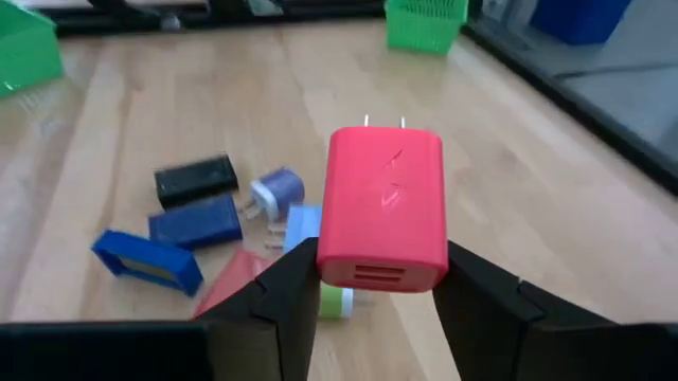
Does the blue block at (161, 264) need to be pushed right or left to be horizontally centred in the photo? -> right
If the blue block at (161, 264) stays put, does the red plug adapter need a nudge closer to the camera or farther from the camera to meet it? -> farther
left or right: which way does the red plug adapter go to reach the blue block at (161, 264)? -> left
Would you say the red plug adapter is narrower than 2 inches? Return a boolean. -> true
